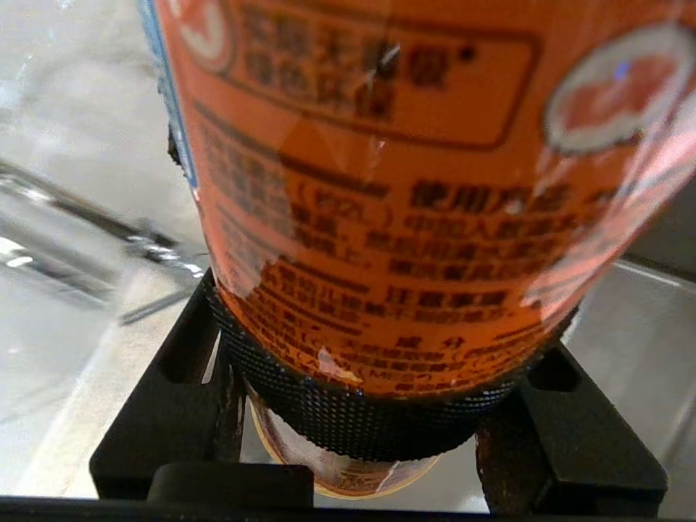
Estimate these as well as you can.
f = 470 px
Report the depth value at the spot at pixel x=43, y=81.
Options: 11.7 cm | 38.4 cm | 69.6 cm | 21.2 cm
38.4 cm

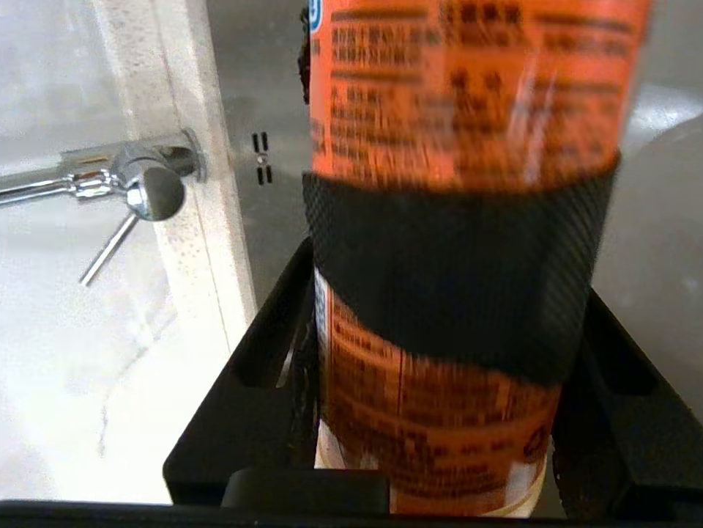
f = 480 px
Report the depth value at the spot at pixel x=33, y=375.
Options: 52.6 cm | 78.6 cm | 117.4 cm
52.6 cm

